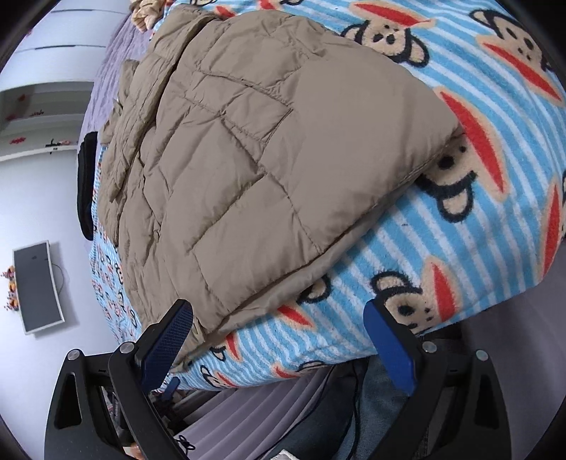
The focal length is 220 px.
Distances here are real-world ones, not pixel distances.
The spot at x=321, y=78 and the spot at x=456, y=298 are 7.1 in apart.
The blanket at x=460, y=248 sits 3.9 in from the camera.
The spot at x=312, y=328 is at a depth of 6.6 in.
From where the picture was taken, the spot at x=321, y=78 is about 4.7 in away.
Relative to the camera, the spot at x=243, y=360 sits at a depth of 8.7 in.
